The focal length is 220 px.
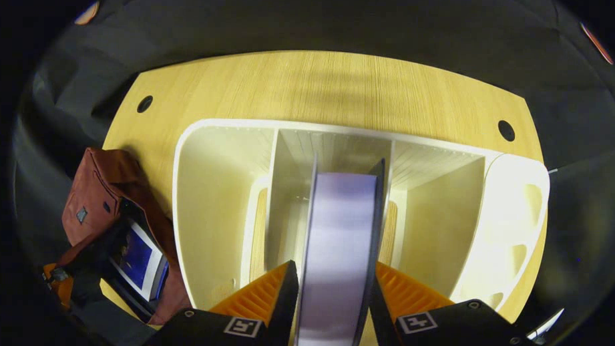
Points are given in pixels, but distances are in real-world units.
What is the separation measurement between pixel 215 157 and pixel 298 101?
210 mm

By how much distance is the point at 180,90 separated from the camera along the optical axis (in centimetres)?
39.5

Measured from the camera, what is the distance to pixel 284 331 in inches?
3.12

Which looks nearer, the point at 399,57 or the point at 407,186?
the point at 407,186

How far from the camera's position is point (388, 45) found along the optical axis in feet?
1.008

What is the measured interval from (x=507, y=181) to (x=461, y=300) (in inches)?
5.06

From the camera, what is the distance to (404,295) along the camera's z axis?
0.085 meters

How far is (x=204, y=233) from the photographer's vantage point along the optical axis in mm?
204

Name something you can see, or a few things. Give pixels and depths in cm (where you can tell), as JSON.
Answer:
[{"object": "schoolbag", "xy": [107, 198]}, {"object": "book", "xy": [334, 264], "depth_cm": 8.7}]

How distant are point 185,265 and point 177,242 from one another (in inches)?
1.15

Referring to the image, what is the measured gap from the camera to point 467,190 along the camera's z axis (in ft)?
0.490

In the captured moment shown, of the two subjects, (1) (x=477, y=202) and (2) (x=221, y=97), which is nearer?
(1) (x=477, y=202)

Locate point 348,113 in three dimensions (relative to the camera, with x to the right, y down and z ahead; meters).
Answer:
(0.067, -0.112, 0.340)

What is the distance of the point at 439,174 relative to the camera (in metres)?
0.192

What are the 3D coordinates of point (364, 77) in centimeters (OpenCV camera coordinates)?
(10.3, -20.4, 35.5)

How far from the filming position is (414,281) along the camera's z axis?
9.6 cm

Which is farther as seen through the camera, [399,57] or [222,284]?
[399,57]

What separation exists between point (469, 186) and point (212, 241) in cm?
27.3
